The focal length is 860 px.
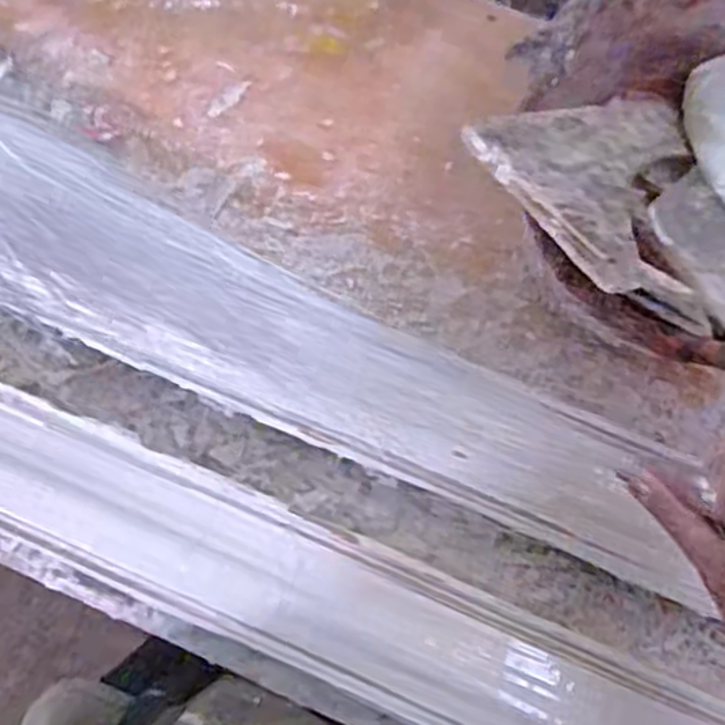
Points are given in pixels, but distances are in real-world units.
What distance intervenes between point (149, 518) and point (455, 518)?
0.23m

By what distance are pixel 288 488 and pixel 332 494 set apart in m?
0.03

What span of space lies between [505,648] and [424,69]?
47.7cm

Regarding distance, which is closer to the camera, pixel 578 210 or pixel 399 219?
pixel 578 210

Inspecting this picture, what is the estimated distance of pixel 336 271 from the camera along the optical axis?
707mm

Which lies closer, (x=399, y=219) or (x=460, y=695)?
(x=460, y=695)

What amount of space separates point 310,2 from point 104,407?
0.38 meters

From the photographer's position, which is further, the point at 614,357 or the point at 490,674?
the point at 614,357

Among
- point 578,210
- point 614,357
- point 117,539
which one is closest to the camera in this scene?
point 578,210

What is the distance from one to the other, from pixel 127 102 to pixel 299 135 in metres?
0.15

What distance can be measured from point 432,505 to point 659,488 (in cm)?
22.0

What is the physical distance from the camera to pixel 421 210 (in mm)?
716

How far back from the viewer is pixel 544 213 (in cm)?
43.6

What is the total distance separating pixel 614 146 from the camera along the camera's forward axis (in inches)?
20.69

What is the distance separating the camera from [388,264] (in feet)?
2.33

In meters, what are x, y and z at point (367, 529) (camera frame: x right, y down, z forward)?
(0.004, 0.128, 0.656)

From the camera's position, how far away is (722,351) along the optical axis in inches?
19.54

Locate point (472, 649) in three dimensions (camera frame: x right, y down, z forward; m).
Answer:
(0.079, 0.207, 0.618)

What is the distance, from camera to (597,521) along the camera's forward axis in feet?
2.08

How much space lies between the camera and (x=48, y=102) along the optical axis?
0.72 meters

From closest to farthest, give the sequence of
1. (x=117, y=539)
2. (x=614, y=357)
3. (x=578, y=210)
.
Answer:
(x=578, y=210) → (x=117, y=539) → (x=614, y=357)

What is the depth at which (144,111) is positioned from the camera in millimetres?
739

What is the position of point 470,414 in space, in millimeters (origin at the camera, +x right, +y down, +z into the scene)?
(78, 38, 621)
